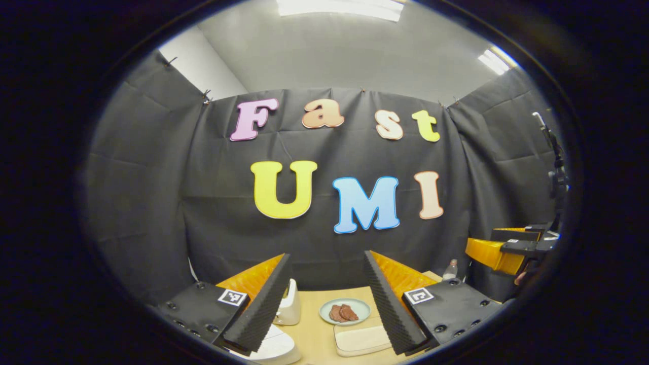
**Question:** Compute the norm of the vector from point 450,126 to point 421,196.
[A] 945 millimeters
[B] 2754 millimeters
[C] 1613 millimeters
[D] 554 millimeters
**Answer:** [D] 554 millimeters

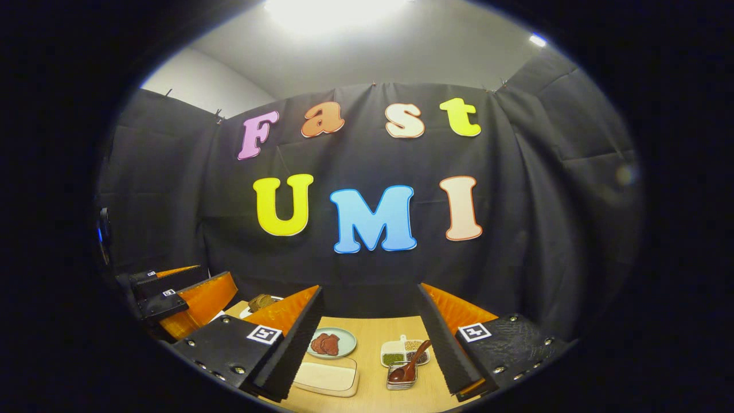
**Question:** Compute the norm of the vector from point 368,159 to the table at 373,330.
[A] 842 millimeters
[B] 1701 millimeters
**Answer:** [A] 842 millimeters

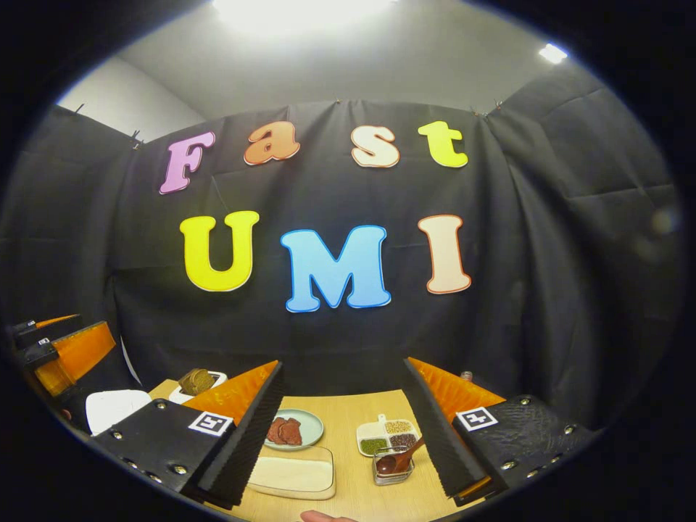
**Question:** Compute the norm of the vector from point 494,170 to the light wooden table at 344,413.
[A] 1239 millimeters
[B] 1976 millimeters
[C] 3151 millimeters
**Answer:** [A] 1239 millimeters

